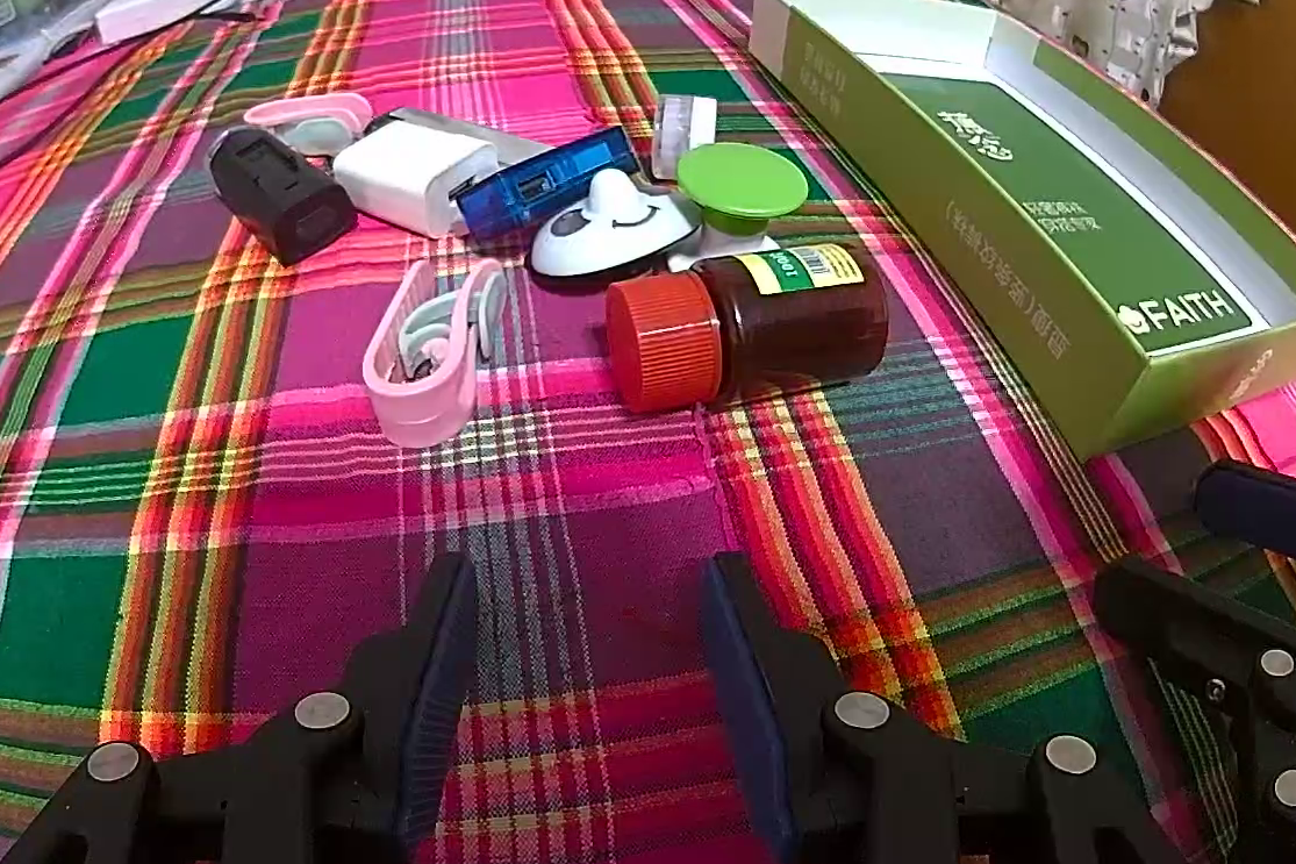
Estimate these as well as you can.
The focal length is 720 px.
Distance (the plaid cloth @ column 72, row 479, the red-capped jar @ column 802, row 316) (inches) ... 6.8
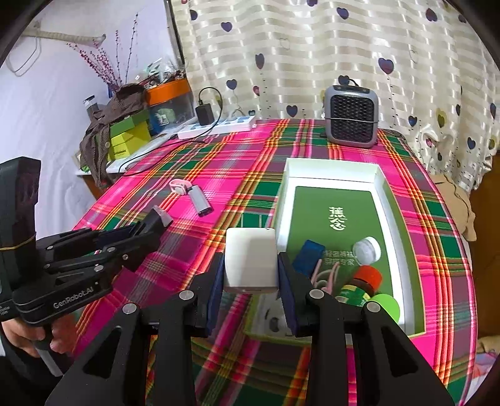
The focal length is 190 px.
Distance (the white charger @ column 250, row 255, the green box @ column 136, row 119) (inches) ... 28.0
